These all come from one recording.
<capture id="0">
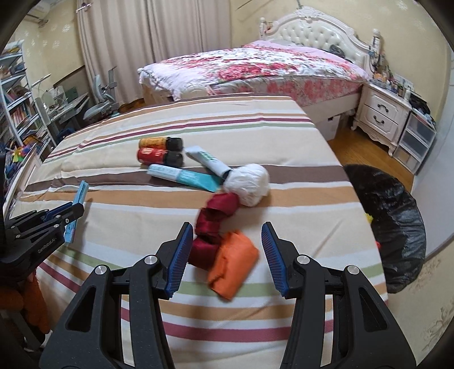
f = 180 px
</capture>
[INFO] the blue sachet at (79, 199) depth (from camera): 173 millimeters.
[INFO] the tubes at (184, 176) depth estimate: 201 millimeters.
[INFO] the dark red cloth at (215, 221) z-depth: 140 millimeters.
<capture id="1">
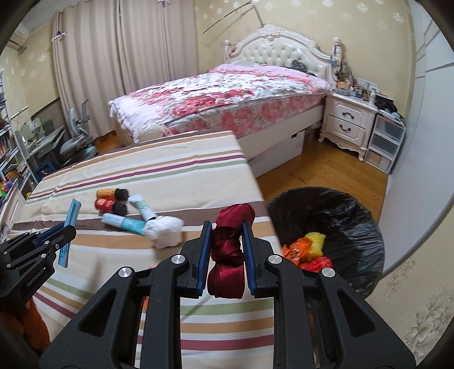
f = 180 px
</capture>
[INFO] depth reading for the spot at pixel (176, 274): 71 millimeters.
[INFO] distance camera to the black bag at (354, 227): 297 millimeters.
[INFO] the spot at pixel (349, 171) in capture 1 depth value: 1268 millimeters.
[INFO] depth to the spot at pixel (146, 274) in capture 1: 69 millimeters.
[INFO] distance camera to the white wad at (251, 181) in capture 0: 154 millimeters.
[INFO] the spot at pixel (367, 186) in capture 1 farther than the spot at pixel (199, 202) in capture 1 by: 850 millimeters.
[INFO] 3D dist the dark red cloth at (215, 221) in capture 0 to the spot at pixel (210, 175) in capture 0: 81 millimeters.
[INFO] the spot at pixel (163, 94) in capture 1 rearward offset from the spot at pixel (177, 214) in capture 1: 743 millimeters.
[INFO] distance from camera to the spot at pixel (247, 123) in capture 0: 290 millimeters.
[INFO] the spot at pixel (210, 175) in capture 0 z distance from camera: 209 millimeters.
